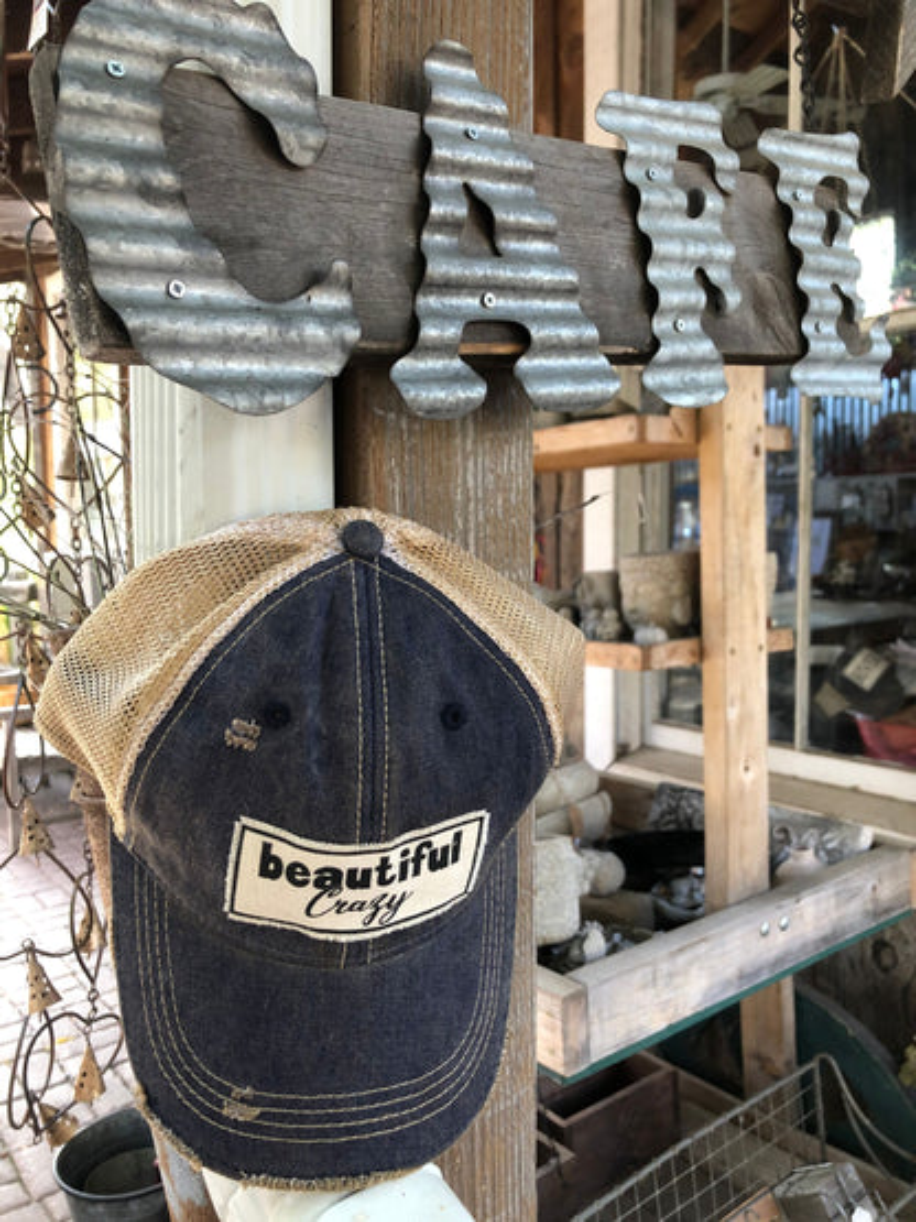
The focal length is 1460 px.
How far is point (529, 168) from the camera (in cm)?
59.1
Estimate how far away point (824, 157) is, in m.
0.701
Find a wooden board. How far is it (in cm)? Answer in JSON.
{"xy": [393, 212], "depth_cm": 56.6}
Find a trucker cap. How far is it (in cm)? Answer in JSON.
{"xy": [315, 833], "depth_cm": 51.8}
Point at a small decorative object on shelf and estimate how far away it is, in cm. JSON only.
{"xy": [661, 591], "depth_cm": 119.1}
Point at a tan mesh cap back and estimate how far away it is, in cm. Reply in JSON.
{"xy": [223, 593], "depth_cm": 54.7}
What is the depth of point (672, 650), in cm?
114.3
